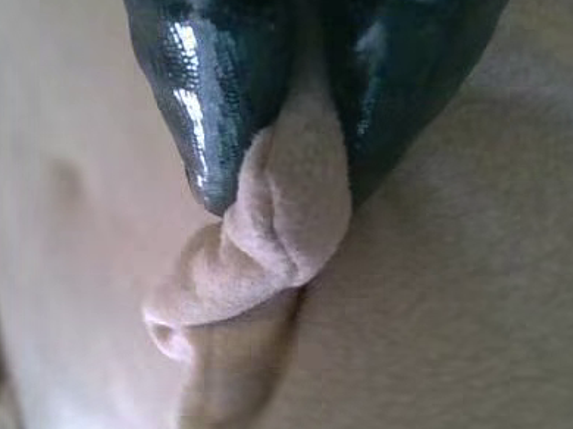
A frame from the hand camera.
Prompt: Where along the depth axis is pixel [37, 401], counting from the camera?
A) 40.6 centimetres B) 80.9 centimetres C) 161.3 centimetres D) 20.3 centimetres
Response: B)

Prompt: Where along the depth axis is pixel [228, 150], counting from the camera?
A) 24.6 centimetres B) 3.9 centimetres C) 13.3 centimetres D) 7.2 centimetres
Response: D)

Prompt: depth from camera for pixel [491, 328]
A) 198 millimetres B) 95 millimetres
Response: B)

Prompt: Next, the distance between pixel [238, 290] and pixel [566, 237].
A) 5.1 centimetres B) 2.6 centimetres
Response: A)

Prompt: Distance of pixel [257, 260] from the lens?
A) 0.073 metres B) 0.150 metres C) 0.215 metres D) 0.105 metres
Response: A)

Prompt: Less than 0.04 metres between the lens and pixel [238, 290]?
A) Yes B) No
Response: B)

